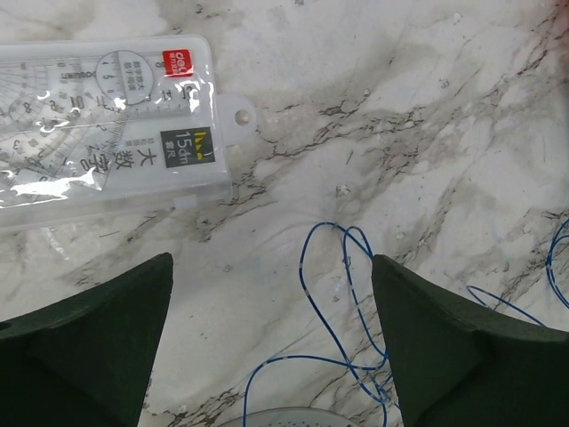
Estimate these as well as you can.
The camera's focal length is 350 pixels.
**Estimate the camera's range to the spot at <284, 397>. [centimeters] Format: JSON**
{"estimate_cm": 22.5}

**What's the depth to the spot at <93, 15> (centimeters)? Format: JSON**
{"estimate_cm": 16.1}

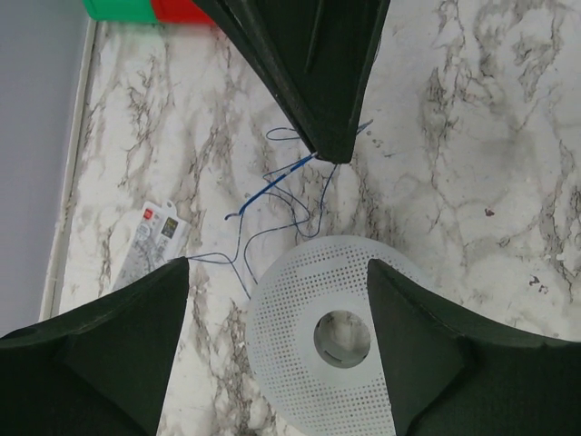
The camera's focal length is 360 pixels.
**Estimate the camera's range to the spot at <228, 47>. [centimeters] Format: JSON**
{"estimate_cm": 47.9}

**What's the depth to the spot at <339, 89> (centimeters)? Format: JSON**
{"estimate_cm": 13.4}

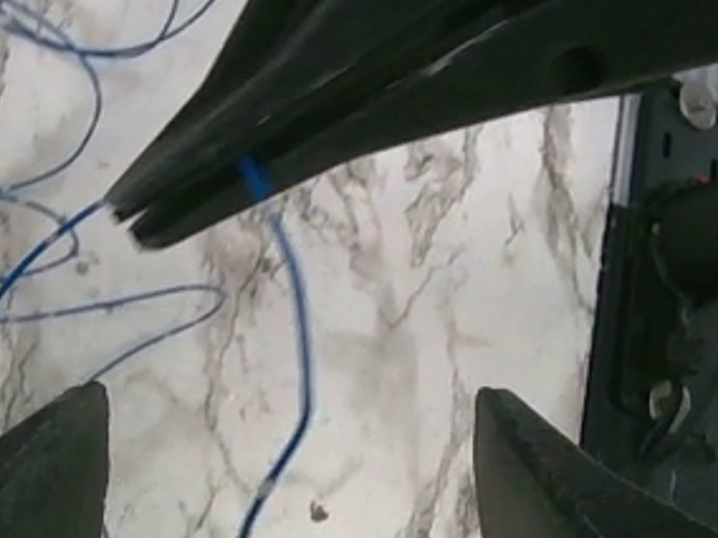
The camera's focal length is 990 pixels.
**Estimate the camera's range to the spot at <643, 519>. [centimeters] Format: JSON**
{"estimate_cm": 9.3}

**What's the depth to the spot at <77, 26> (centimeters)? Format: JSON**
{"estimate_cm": 38.9}

